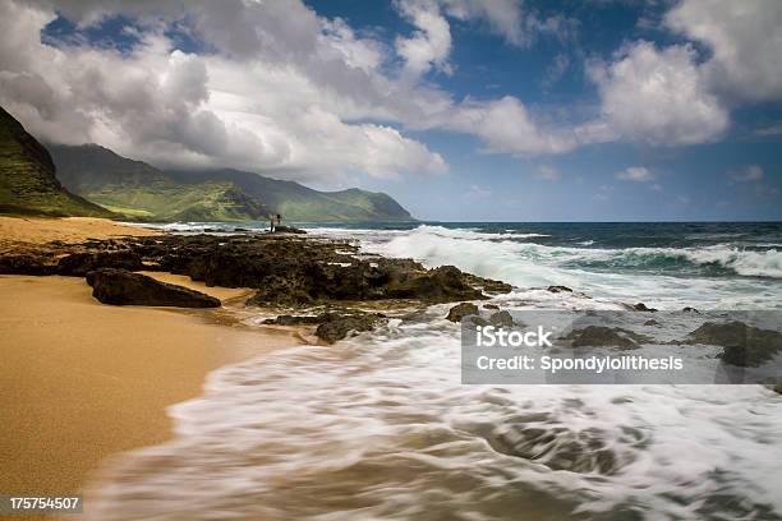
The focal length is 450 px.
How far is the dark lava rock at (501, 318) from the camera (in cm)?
705.9
